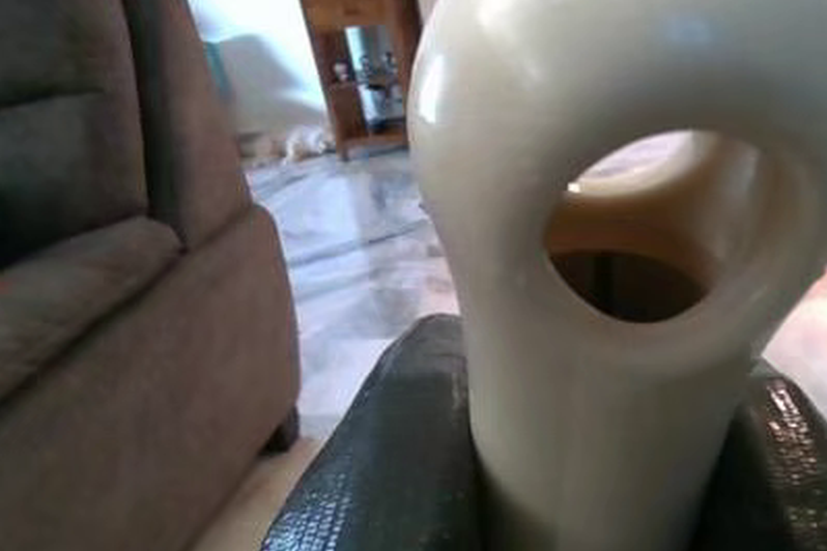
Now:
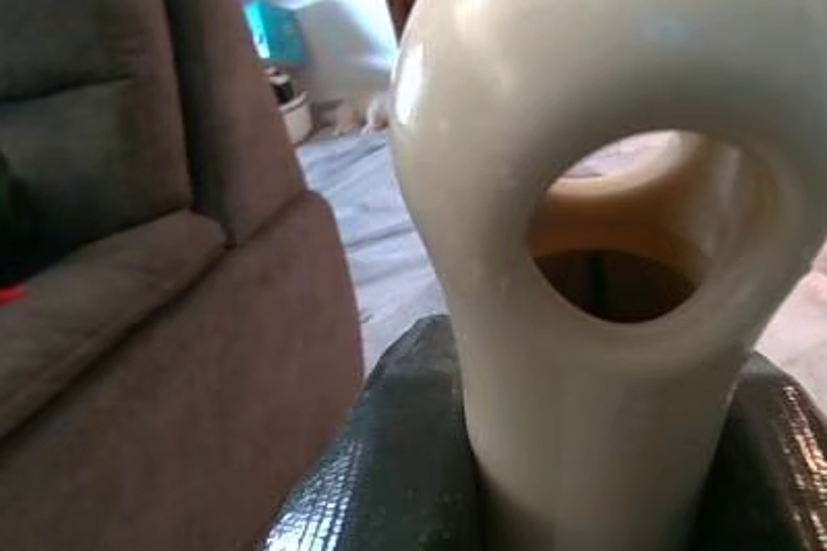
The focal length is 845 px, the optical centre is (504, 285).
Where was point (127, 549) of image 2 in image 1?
[89, 527]
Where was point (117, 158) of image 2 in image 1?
[83, 165]
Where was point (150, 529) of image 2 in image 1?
[109, 509]
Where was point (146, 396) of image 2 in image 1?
[109, 383]
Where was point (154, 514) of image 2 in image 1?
[114, 495]
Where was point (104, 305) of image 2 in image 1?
[74, 297]
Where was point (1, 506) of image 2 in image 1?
out of view
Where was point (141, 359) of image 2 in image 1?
[106, 349]
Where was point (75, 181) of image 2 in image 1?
[43, 185]
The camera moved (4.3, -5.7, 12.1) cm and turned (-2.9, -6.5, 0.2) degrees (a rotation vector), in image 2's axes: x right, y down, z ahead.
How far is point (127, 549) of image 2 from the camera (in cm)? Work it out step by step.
In image 1: (89, 527)
Lens distortion: small
Corrected for the turn = (89, 527) rotated by (2.9, 6.5, -0.2) degrees = (207, 472)
Parallax in x = 207 - 127 = 80 px
Pixels from centre = 207 - 504 = -297 px
Depth = (focal length * move right - pixels from centre * move ahead) / parallax = (845 * 4.3 - (-297) * 12.1) / 80 = (3633.5 - (-3593.7)) / 80 = 7227.2 / 80 = 90.3 cm
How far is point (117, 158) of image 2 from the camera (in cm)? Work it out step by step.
In image 1: (83, 165)
Lens distortion: small
Corrected for the turn = (83, 165) rotated by (2.9, 6.5, -0.2) degrees = (193, 129)
Parallax in x = 193 - 117 = 76 px
Pixels from centre = 193 - 504 = -311 px
Depth = (focal length * move right - pixels from centre * move ahead) / parallax = (845 * 4.3 - (-311) * 12.1) / 76 = (3633.5 - (-3763.1)) / 76 = 7396.6 / 76 = 97.3 cm
